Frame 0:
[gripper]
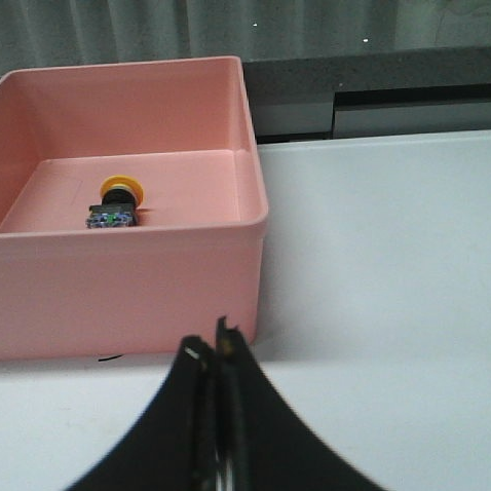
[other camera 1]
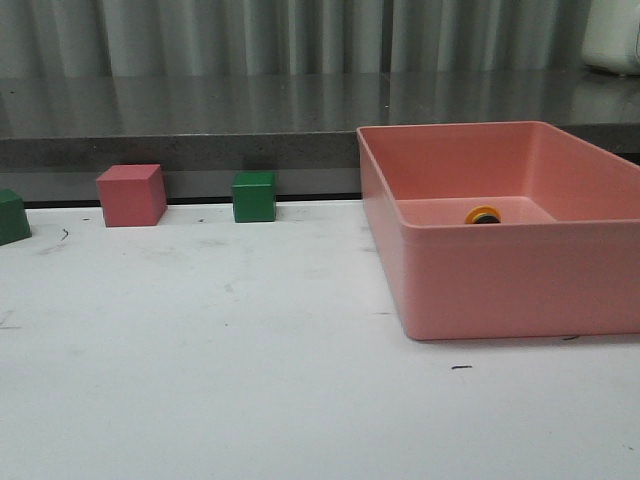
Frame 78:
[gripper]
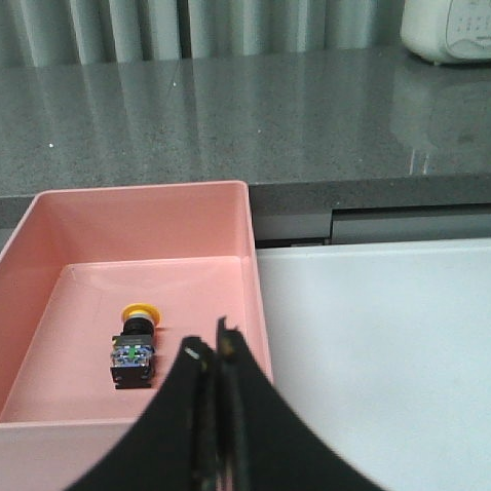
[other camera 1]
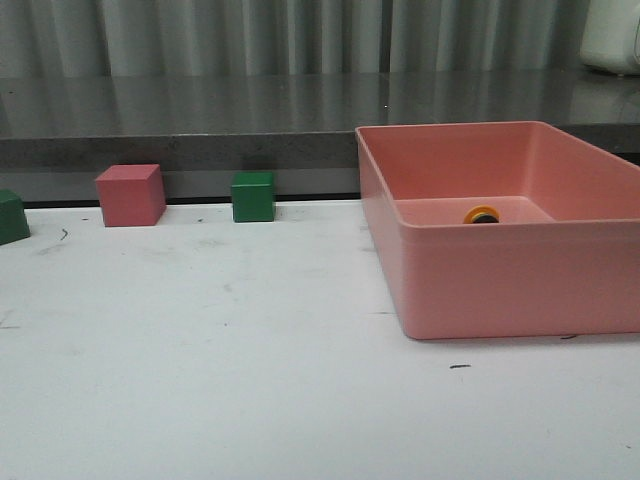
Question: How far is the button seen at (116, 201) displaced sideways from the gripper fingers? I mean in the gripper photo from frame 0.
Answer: Left by 0.081 meters

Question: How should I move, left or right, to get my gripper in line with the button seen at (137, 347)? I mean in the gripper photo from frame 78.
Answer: Left

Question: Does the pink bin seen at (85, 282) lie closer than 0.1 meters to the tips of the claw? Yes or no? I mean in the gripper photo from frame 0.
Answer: No

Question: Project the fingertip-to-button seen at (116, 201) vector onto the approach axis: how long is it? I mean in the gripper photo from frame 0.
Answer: 0.317 meters

